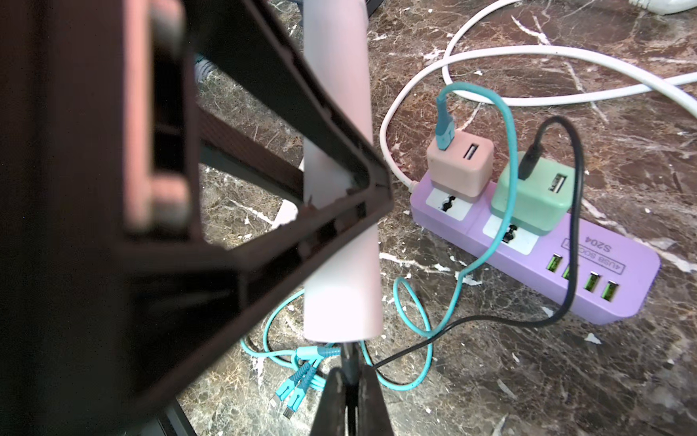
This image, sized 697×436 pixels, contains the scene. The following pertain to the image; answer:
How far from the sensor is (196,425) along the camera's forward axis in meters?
0.241

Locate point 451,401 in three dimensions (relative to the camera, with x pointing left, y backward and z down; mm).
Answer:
(-75, -189, 125)

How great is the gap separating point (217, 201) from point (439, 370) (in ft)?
1.026

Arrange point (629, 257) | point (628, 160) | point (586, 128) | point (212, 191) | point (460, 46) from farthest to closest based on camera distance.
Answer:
point (212, 191) > point (460, 46) > point (586, 128) > point (628, 160) > point (629, 257)

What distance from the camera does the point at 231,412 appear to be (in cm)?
23.6

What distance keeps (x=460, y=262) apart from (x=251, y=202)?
0.804 ft

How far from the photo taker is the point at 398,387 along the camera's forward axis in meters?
0.199

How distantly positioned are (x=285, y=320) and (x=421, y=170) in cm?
19.3

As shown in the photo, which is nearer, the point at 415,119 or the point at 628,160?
the point at 628,160

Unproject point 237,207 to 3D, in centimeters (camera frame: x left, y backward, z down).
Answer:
(13.9, -33.5, -1.1)

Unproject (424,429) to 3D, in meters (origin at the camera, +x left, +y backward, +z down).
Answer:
(-0.055, -0.188, 0.143)

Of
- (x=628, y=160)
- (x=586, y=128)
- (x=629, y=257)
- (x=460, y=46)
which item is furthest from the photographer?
(x=460, y=46)

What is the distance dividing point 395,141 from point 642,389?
0.849 feet

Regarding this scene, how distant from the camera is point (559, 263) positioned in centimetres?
17.8

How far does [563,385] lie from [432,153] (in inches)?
6.70

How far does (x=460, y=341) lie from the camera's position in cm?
20.3

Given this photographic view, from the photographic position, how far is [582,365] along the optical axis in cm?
17.6

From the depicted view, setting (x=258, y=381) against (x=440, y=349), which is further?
(x=258, y=381)

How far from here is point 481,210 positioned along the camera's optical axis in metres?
0.208

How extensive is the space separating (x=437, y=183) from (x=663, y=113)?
198 mm

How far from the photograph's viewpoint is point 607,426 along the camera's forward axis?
0.528 ft

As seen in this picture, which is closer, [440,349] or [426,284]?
[440,349]

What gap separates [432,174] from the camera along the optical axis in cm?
20.9
